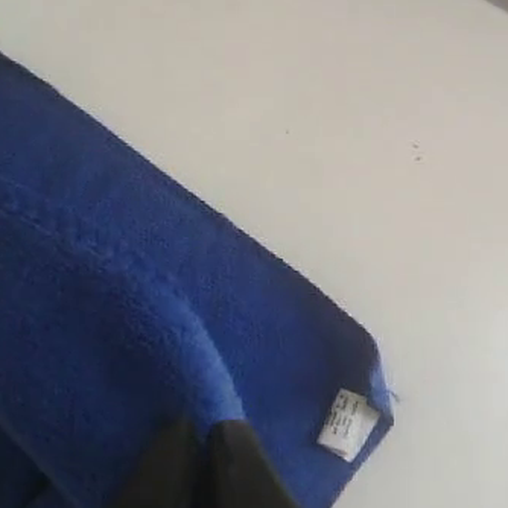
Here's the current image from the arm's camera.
* **the small white tag span across (centimeters):** 1.9
* **longest extent of the small white tag (centimeters):** 2.7
